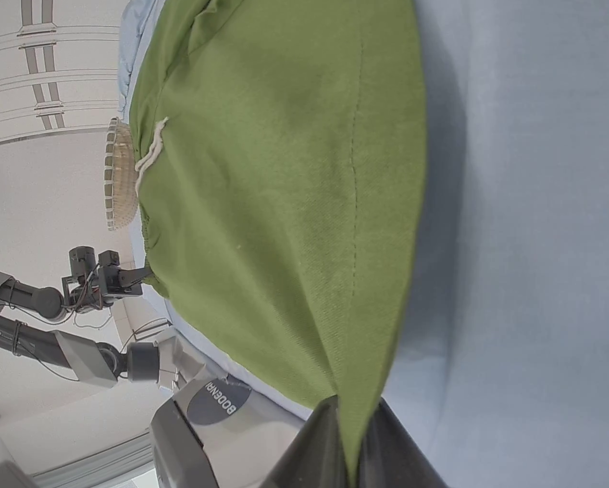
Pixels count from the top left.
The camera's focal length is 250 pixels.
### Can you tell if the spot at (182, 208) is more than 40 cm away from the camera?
No.

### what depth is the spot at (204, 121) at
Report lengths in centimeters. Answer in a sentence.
Seen from the camera, the spot at (204, 121) lies at a depth of 16.8 cm.

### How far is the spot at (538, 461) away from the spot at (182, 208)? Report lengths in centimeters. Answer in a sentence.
In the real scene, the spot at (538, 461) and the spot at (182, 208) are separated by 27.9 cm, point to point.

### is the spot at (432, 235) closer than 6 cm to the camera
No.

